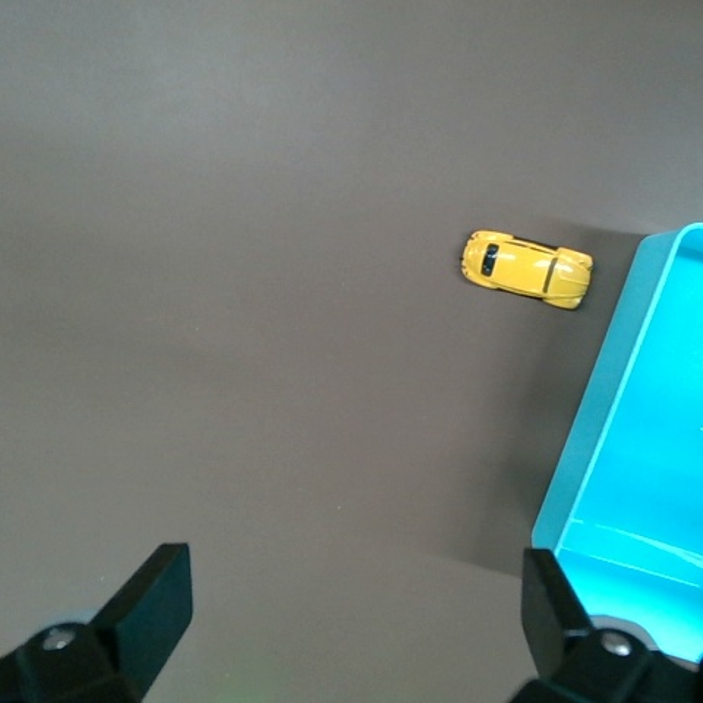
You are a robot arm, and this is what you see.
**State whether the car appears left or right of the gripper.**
right

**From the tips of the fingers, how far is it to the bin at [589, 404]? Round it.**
35 centimeters

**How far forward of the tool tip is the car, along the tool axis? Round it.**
30 centimeters

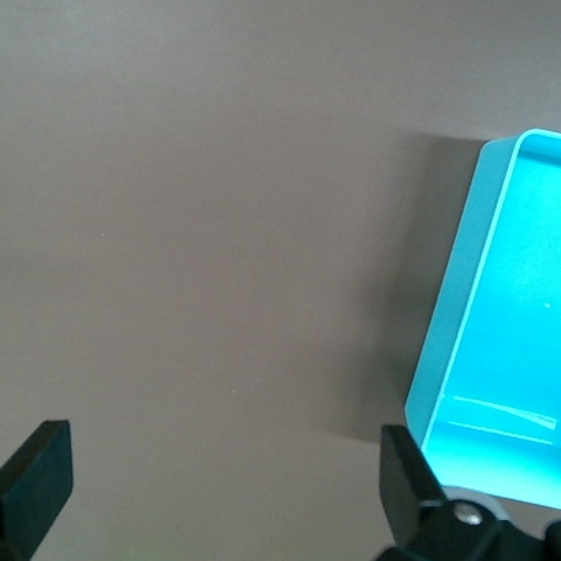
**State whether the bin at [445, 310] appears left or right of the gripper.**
right

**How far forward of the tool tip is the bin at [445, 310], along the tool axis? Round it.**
34 centimeters

